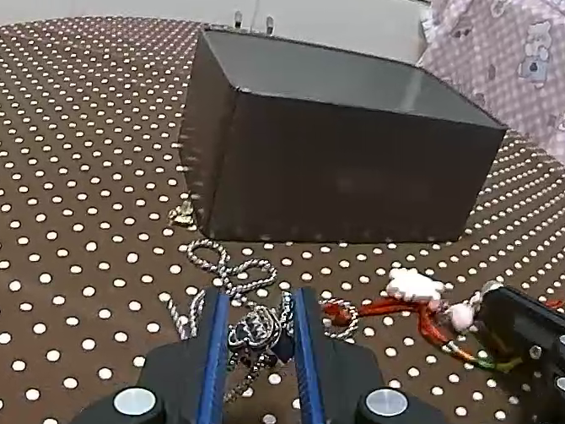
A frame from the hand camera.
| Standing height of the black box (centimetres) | 6.7 |
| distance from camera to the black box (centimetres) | 20.0 |
